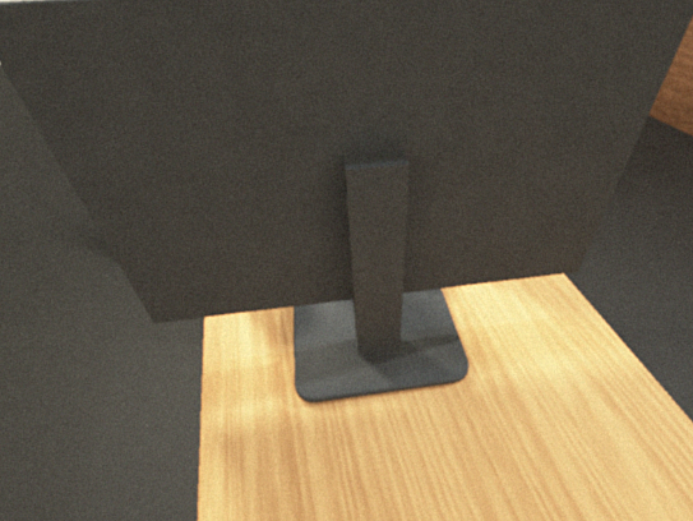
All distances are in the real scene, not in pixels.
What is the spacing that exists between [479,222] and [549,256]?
0.382 feet

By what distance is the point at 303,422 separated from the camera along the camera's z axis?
486mm

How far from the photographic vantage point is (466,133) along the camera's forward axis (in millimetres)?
370

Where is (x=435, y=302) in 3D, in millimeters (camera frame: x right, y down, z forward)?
(129, 60, 593)

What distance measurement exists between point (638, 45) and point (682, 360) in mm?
1490

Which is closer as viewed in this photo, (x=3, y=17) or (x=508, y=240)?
(x=3, y=17)

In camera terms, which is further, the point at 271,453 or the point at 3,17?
the point at 271,453

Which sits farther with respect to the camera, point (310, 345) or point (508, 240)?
point (310, 345)

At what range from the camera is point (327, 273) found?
47.1 cm

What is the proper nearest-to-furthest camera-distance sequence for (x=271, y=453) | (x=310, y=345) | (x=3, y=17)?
(x=3, y=17), (x=271, y=453), (x=310, y=345)

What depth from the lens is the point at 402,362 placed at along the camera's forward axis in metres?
0.524

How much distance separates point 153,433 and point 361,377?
3.591 feet

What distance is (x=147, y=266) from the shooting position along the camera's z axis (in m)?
0.437

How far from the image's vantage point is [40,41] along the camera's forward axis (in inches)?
11.59

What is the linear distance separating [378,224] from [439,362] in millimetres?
222

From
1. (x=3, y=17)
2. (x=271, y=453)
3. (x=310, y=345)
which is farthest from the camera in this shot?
(x=310, y=345)

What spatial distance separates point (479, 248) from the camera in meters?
0.468

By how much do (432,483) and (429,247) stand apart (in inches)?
9.74

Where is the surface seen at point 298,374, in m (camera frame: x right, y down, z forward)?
(-0.060, 0.142, 0.521)

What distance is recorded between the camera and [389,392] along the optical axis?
19.90 inches

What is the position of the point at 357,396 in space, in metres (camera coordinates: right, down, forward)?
(0.014, 0.163, 0.501)

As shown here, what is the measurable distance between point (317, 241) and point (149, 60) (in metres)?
0.211

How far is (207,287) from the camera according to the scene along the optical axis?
0.466 meters
